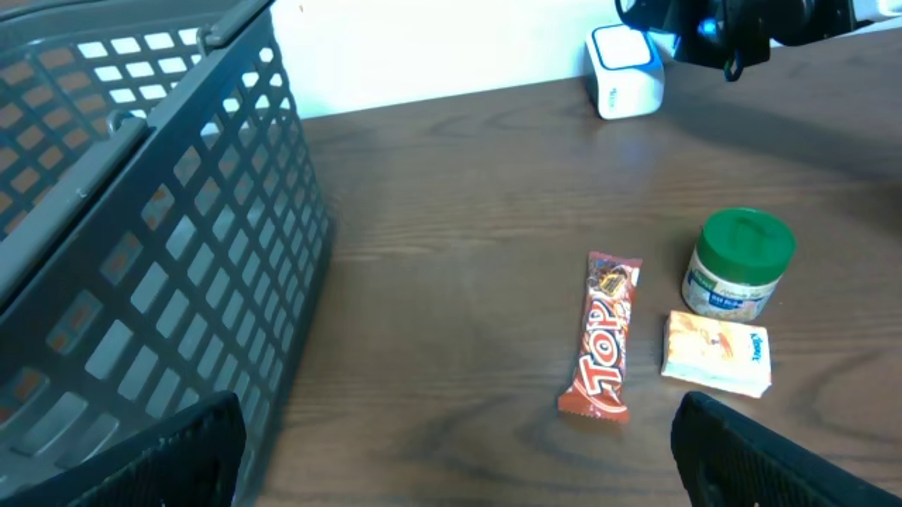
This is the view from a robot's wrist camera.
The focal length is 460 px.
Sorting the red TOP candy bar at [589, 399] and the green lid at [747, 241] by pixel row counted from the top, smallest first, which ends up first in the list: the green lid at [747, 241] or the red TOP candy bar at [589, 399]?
The green lid
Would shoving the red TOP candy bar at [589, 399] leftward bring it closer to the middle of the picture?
Yes
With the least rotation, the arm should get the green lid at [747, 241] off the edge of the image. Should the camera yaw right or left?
Left
